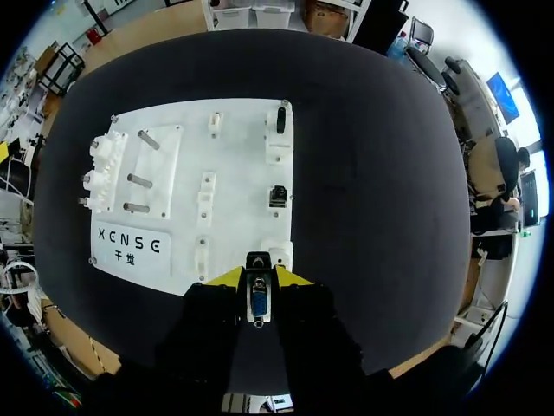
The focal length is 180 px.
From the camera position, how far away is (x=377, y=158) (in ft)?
0.725

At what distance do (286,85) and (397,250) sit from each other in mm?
290

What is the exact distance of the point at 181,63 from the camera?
0.231m

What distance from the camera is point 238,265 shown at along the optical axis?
19.1cm

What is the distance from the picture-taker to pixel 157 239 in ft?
0.615

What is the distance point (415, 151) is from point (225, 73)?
336 millimetres

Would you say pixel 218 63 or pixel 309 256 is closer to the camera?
pixel 309 256

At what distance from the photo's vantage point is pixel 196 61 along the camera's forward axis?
0.761ft

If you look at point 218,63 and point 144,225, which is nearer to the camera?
point 144,225

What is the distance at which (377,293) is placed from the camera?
20.0 centimetres

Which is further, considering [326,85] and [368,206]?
[326,85]

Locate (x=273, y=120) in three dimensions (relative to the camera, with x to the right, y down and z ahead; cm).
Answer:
(0.7, -9.2, 19.0)

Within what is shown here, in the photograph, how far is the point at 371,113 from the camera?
9.06 inches

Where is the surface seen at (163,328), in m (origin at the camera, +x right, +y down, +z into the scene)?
(-0.145, 0.177, 0.180)

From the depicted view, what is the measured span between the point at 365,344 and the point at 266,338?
0.162 metres

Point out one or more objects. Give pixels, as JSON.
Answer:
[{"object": "white socket block", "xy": [277, 256]}]

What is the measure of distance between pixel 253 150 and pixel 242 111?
5.8cm

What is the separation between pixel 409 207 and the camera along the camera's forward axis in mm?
215
